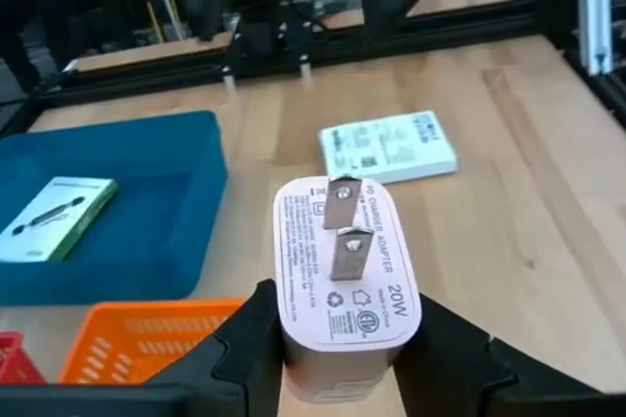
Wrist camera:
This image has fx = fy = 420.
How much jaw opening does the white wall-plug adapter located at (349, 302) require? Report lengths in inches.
approx. 1.1 inches
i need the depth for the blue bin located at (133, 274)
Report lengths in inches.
approx. 12.0 inches
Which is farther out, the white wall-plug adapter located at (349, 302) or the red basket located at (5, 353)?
the red basket
